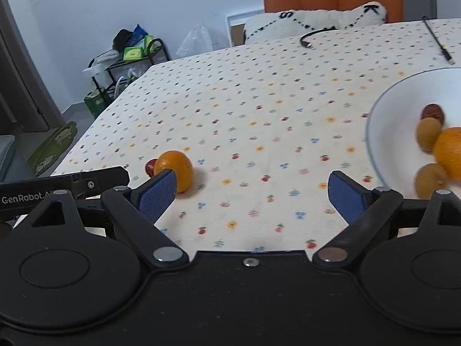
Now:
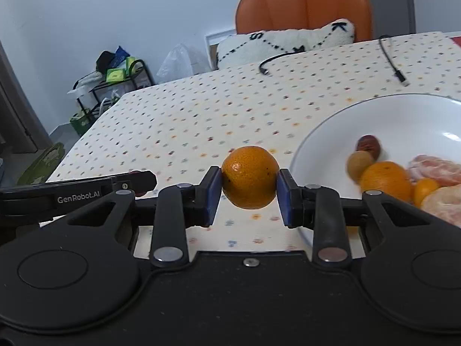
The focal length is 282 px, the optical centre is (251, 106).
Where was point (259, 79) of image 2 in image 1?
[302, 52]
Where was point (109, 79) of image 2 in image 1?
[126, 57]
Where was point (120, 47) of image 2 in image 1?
[138, 26]
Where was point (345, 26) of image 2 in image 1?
[377, 8]
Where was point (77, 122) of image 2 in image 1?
[92, 101]
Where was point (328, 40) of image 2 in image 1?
[360, 22]
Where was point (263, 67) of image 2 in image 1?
[304, 40]
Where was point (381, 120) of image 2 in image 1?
[441, 91]
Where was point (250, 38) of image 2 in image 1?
[279, 16]
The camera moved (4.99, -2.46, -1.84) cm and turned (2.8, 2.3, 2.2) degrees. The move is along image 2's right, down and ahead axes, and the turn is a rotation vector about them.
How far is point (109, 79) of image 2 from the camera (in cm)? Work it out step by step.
In image 1: (126, 57)
Lens distortion: too large to triangulate
Depth ~ 176.3 cm
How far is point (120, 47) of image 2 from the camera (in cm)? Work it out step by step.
In image 1: (138, 26)
Lens distortion: too large to triangulate
Depth ~ 182.6 cm
